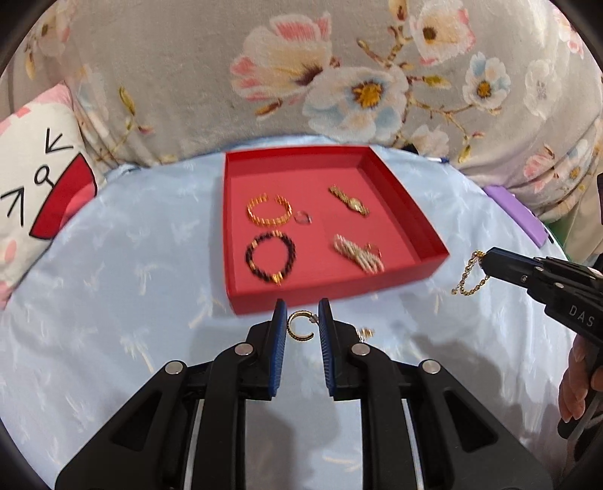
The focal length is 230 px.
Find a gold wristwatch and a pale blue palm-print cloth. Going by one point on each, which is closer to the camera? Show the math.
Gold wristwatch: pixel (349, 201), depth ≈ 33.3 cm
Pale blue palm-print cloth: pixel (132, 287), depth ≈ 21.9 cm
Depths: 21.9 < 33.3
Closer: pale blue palm-print cloth
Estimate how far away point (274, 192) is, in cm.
34.0
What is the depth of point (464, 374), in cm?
17.3
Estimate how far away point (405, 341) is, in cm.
20.5
